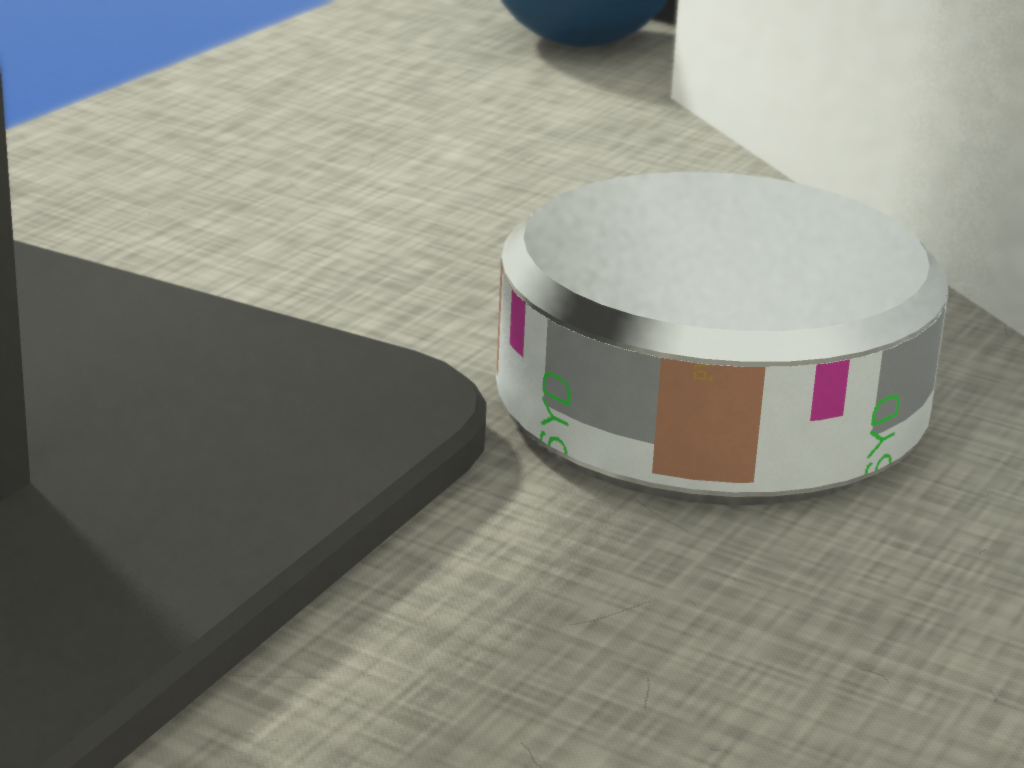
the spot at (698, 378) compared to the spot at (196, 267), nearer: The spot at (698, 378)
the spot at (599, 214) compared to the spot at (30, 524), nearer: The spot at (30, 524)
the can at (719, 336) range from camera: 37 cm
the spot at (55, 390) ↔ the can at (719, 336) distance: 12 cm
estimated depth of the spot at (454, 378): 41 cm
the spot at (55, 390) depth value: 40 cm
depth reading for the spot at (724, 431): 38 cm
